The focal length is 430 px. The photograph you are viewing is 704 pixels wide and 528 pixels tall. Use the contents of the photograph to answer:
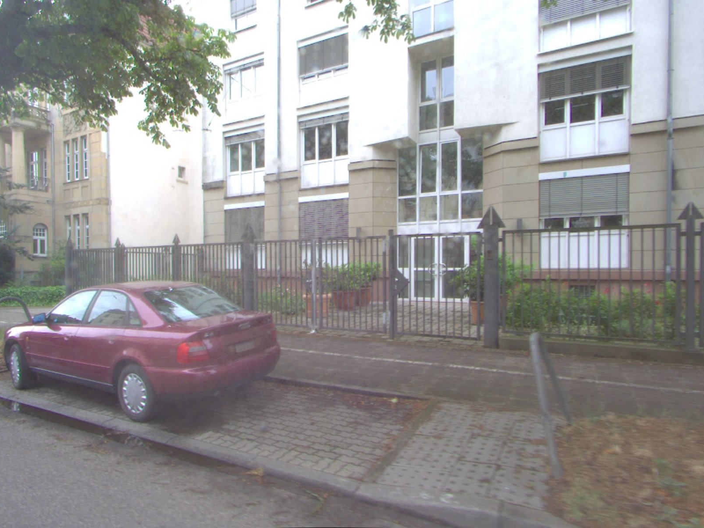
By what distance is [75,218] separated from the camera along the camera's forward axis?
23127mm

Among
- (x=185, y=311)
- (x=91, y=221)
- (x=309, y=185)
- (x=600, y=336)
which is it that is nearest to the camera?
(x=185, y=311)

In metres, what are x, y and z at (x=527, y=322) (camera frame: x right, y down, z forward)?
(3.08, 0.99, 7.79)

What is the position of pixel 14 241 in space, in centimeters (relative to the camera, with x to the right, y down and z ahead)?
(-1702, -107, 2085)

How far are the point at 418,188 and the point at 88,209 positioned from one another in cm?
1809

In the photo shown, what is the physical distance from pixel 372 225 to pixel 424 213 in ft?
7.76

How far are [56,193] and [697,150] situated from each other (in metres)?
28.5

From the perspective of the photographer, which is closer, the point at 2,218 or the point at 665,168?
the point at 665,168

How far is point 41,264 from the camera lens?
914 inches

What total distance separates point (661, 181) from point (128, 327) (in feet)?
41.5

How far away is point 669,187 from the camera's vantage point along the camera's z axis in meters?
11.3

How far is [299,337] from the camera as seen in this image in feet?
28.7

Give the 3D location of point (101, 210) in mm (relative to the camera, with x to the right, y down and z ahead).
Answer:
(-13142, -2706, 21987)

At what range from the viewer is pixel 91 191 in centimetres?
2240

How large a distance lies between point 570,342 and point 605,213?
647cm

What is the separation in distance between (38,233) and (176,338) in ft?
96.9

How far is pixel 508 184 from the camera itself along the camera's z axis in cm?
1307

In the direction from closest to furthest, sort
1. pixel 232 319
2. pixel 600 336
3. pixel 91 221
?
pixel 232 319 < pixel 600 336 < pixel 91 221

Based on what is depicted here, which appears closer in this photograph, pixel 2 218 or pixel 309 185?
pixel 309 185

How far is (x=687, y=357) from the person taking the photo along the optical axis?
631cm

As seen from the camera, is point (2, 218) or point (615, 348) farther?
point (2, 218)

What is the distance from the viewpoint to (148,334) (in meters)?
4.41

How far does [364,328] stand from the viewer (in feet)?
31.8
